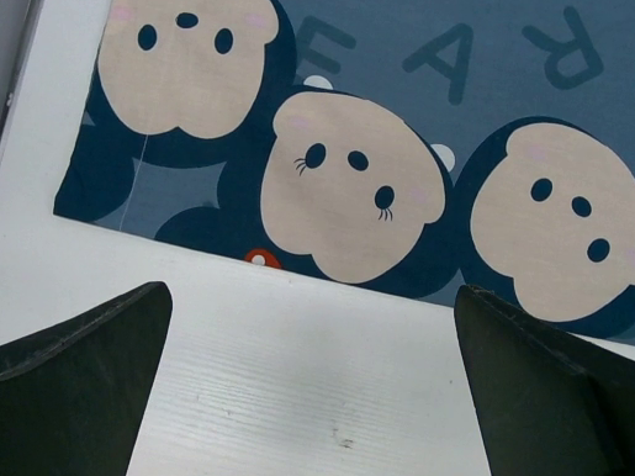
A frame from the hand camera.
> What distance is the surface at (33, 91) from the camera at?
Roughly 13.9 inches.
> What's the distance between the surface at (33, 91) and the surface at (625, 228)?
About 17.4 inches apart.
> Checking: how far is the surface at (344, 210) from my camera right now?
Close to 13.5 inches.
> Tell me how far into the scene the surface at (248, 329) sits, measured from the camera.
Roughly 13.4 inches.
